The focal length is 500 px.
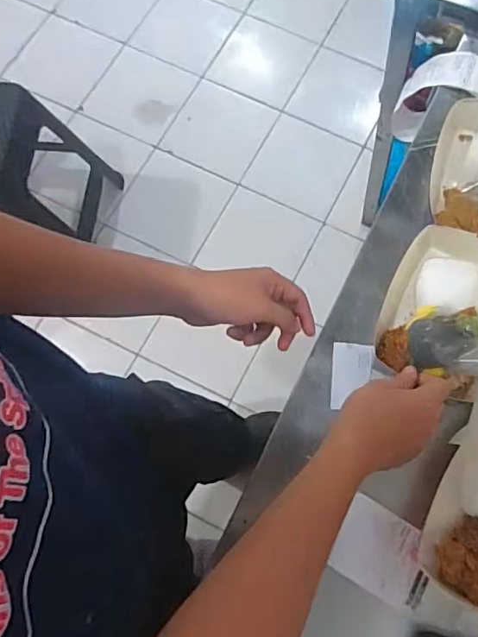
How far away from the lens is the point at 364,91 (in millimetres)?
1659

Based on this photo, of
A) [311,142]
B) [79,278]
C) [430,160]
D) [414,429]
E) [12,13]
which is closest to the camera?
[414,429]

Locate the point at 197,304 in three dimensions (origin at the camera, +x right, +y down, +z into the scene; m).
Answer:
(-0.033, -0.016, 0.499)

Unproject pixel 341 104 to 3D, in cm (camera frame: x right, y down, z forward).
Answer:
(37.7, -76.4, 171.7)

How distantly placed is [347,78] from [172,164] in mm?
670

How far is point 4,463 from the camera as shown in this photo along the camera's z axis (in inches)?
10.91

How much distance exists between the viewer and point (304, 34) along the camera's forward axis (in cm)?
177.8

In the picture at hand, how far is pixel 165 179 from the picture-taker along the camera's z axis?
162.8cm

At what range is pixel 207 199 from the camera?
5.319 ft

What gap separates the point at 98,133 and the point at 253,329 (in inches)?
54.73

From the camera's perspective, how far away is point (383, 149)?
1.024 m

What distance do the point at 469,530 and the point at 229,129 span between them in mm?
1441

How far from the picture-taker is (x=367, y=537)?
0.528 meters

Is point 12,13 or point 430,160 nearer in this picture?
point 430,160

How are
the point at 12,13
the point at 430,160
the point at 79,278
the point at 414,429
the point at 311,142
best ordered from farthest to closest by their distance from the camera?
1. the point at 12,13
2. the point at 311,142
3. the point at 430,160
4. the point at 79,278
5. the point at 414,429

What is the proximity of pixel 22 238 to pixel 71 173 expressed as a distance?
4.227 ft

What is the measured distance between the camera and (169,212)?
1.648 meters

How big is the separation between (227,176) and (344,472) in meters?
1.336

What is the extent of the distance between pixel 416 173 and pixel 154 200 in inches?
44.07

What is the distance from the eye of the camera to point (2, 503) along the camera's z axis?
27.3 cm

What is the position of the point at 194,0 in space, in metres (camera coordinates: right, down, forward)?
(-0.140, -1.175, 1.865)

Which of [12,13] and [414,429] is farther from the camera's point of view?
[12,13]
